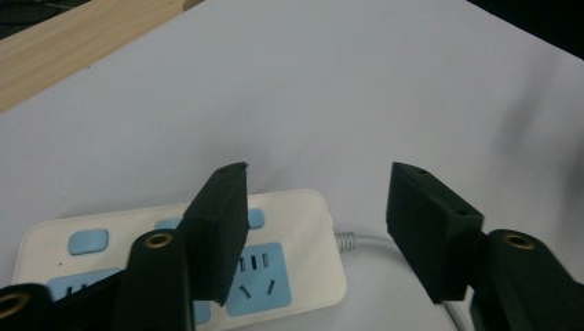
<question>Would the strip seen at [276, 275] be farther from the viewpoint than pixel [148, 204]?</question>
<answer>No.</answer>
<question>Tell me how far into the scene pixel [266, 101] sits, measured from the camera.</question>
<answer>26.1 cm.</answer>
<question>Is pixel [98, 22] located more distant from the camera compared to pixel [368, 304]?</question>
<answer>Yes.</answer>
